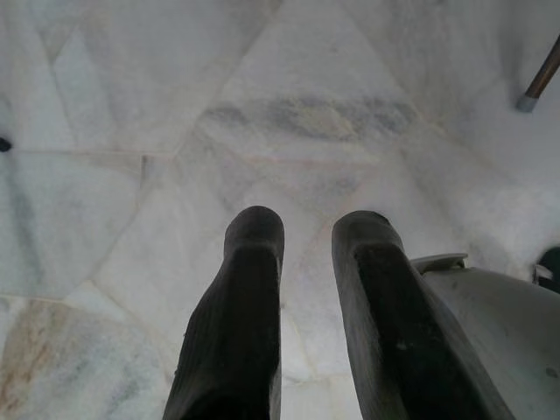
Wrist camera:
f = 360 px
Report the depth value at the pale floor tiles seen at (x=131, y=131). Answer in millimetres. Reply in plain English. Close to 646 mm.
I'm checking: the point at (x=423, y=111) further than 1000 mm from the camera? No
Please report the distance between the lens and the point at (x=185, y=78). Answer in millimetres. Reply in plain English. 627 mm.
